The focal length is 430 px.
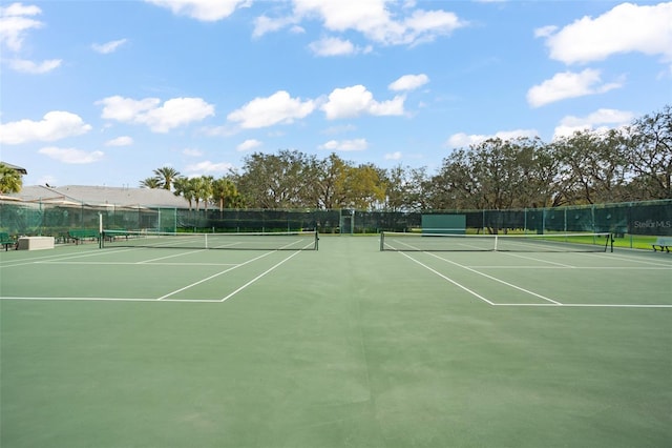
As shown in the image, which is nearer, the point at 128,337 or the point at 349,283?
the point at 128,337

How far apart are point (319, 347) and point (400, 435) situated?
83.0 inches

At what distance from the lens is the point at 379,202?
192ft

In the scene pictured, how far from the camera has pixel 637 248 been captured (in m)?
22.3

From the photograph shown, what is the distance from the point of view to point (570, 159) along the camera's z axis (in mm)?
42344

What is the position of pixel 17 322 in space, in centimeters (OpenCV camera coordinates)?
(-453, 140, 618)

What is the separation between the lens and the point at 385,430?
307 cm

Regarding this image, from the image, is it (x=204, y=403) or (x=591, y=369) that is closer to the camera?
(x=204, y=403)

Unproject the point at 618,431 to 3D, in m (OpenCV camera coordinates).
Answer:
(2.02, 1.48, 3.10)

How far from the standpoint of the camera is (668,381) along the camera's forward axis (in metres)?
4.06

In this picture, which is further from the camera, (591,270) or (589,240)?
(589,240)

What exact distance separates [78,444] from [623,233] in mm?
27924

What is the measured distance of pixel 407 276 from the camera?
1138cm

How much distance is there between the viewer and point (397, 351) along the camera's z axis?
4.88 meters

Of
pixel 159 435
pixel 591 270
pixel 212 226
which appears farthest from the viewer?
pixel 212 226

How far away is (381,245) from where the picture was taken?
68.3 ft

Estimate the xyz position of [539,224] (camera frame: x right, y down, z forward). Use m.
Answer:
(14.89, 0.04, 31.86)

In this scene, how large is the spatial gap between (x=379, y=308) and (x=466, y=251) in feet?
47.1

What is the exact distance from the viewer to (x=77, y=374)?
412cm

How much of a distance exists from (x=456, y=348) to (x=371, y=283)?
5.03 metres

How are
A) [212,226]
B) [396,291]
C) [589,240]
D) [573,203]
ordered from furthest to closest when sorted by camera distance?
[573,203] → [212,226] → [589,240] → [396,291]

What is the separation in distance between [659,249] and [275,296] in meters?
20.7

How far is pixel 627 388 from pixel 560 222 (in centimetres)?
2825
